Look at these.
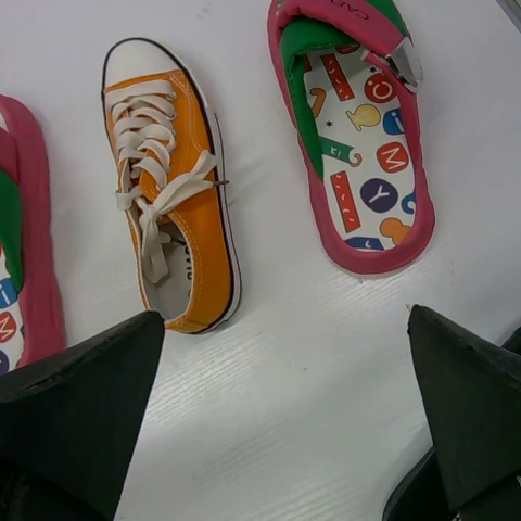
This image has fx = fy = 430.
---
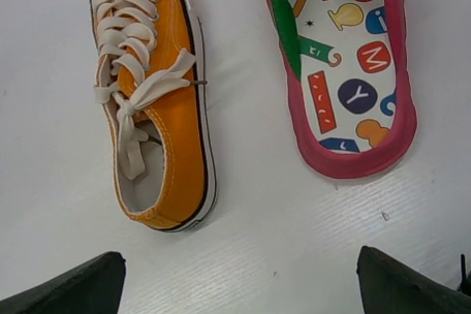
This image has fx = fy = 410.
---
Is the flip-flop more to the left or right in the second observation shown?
right
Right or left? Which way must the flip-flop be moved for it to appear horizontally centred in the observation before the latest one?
left
